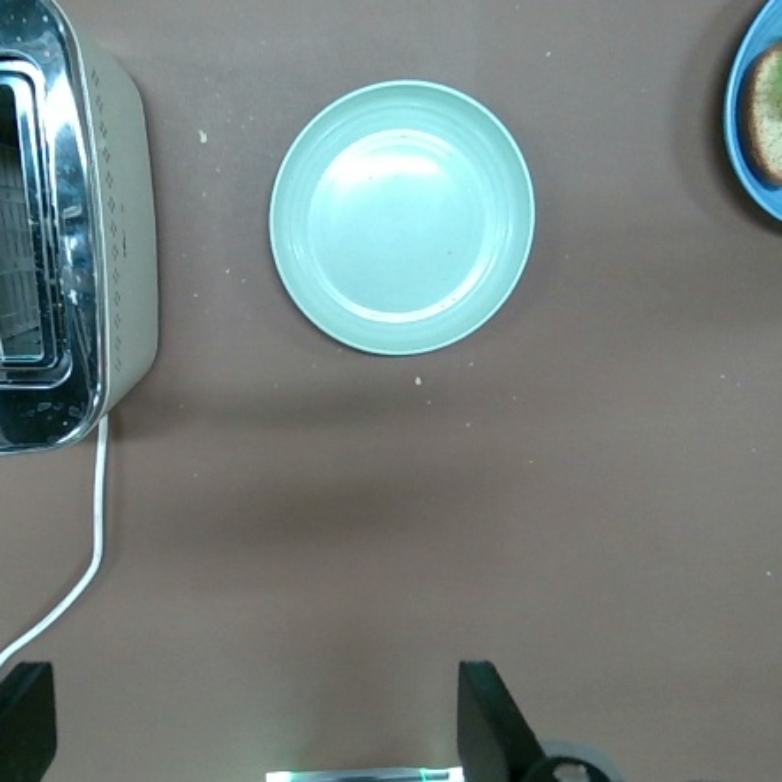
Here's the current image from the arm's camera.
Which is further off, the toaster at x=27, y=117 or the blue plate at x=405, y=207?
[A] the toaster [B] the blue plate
B
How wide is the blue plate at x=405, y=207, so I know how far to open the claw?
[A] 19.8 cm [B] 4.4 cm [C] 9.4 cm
A
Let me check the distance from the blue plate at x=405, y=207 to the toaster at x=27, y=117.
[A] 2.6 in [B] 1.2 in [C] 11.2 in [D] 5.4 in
C
